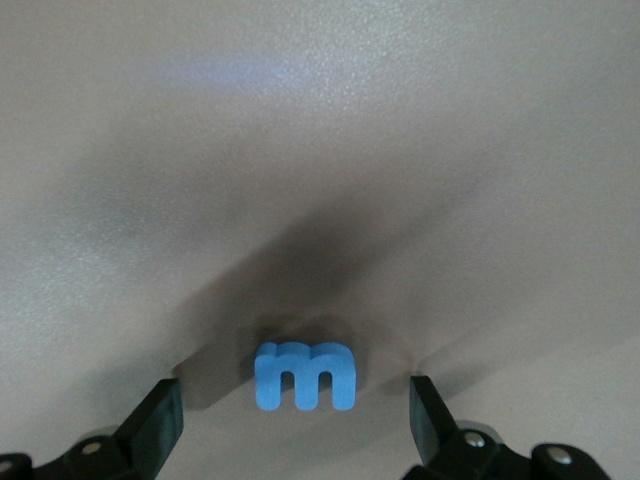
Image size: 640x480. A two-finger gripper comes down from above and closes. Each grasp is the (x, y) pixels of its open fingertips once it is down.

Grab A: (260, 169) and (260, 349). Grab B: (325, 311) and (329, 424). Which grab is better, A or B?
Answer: B

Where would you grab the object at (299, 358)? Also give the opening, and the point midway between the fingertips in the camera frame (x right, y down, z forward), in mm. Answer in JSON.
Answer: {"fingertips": [[304, 316], [307, 420]], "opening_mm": 45, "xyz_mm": [-6, 48, 143]}

